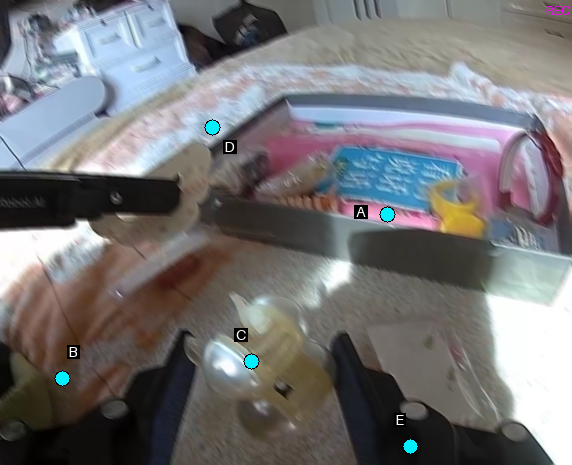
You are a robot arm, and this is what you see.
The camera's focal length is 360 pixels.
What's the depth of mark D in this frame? around 477 millimetres
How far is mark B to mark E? around 219 millimetres
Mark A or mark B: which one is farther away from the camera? mark A
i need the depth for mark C around 89 millimetres
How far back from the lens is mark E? around 64 millimetres
